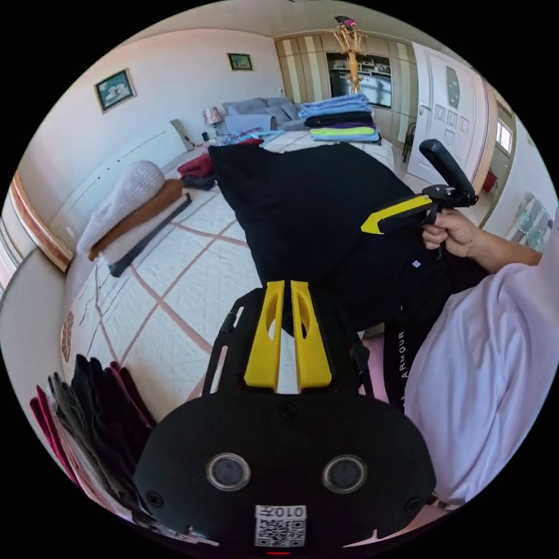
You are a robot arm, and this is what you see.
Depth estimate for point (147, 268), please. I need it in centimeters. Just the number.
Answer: 40.8
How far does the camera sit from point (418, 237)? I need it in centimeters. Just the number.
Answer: 33.1
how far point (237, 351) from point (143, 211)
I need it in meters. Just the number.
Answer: 0.623
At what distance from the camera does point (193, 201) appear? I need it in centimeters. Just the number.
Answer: 57.0
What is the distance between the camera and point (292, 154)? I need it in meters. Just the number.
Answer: 0.652
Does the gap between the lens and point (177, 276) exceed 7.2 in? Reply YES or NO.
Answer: YES.
